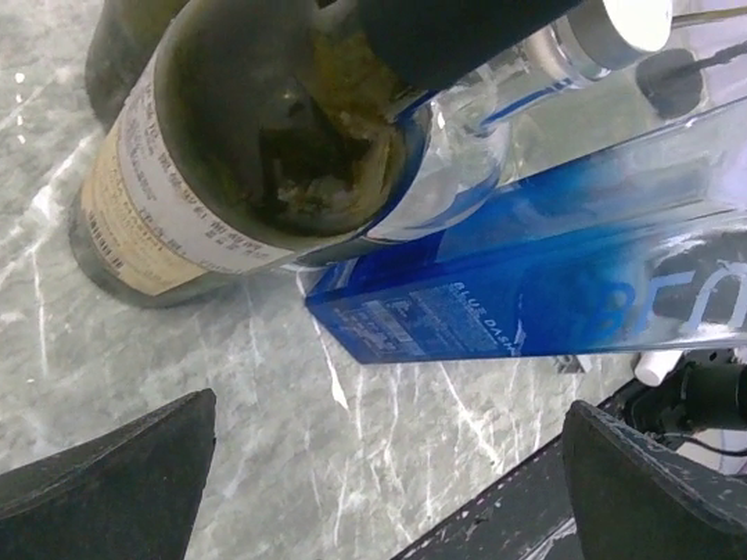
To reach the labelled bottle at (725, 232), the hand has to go right.
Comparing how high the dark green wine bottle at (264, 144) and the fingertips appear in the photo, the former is higher.
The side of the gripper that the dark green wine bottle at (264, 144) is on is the left.
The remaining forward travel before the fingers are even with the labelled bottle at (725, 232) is 5 cm.
